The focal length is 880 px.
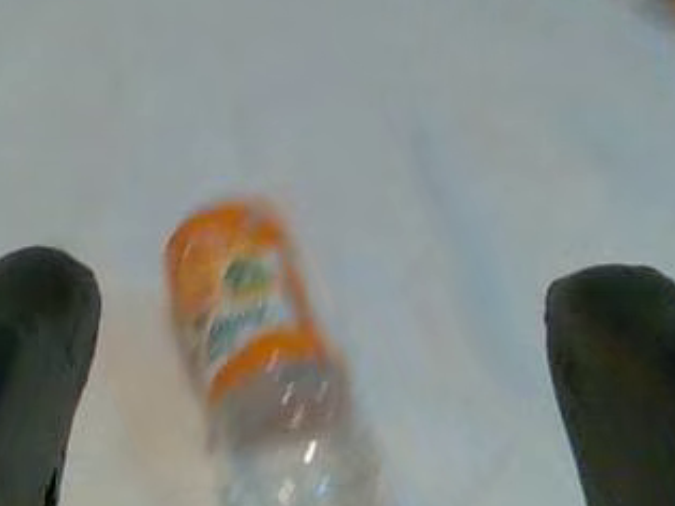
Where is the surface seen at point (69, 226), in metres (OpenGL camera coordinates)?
(-0.145, 0.014, -0.463)

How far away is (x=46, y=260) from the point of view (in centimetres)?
9.6

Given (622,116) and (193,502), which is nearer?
(193,502)

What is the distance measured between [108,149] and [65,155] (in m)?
0.027

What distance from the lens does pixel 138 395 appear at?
0.360 metres

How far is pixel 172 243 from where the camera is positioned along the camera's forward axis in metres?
0.372

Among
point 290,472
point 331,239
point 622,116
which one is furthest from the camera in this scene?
point 622,116

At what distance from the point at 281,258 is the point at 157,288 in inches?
3.51

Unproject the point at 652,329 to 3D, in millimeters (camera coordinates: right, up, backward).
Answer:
(30, -7, -87)

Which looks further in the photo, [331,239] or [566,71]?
[566,71]

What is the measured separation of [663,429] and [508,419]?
0.951ft

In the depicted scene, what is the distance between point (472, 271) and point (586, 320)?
0.348 metres

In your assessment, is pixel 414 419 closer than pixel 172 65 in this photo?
Yes

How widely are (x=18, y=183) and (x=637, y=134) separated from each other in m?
0.381

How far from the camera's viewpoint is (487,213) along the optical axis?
48.8 cm

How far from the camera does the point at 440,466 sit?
0.340 m

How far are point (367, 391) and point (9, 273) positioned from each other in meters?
0.289

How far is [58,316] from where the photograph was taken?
0.293ft

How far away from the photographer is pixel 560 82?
626mm

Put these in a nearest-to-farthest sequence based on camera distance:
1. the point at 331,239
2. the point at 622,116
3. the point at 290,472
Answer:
the point at 290,472 < the point at 331,239 < the point at 622,116

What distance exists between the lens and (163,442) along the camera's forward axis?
0.340 m

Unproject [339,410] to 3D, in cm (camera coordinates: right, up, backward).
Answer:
(0.0, -5.6, -31.6)

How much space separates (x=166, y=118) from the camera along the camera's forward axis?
22.45 inches
